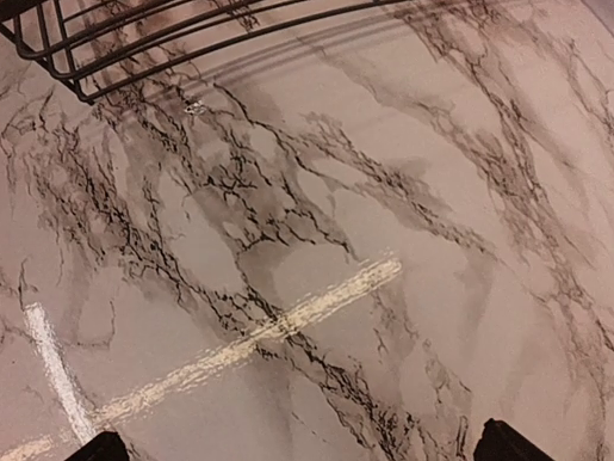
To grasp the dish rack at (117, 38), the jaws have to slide left.
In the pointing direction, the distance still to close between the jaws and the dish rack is 208 mm.
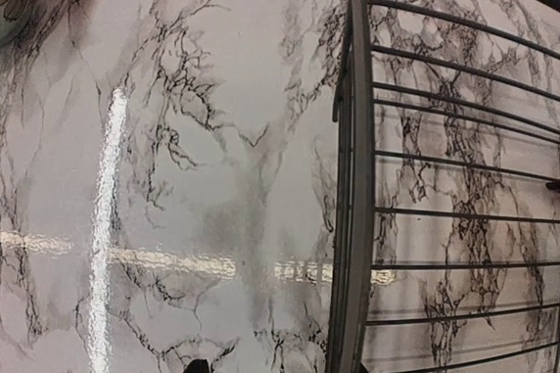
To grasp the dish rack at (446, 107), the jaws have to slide right.
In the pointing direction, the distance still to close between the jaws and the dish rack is 150 mm.
